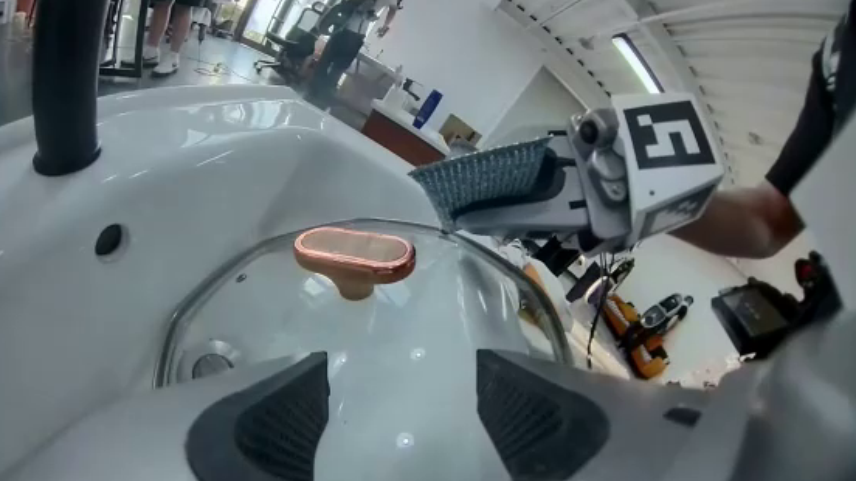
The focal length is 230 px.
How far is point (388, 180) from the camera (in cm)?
31.3
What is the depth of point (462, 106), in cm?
312.0
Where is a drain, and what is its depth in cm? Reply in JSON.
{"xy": [208, 362], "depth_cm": 14.5}
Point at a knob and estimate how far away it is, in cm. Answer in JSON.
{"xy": [354, 255], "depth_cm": 12.3}
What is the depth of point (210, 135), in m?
0.162
